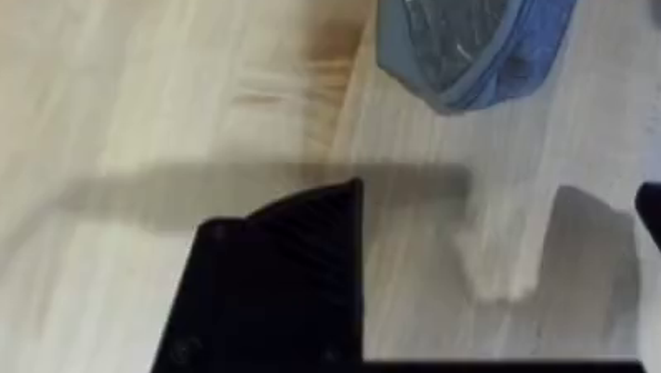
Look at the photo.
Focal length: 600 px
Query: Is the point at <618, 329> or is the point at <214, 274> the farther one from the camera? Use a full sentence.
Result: Of the pair the point at <618, 329> and the point at <214, 274>, the one farther out is the point at <618, 329>.
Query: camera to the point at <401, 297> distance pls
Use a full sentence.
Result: The z-distance from the camera to the point at <401, 297> is 259 millimetres.
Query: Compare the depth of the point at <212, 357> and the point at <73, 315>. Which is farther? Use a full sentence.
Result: Out of the point at <212, 357> and the point at <73, 315>, the one further from the camera is the point at <73, 315>.
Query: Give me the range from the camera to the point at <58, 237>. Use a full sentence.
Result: Seen from the camera, the point at <58, 237> lies at a depth of 252 millimetres.
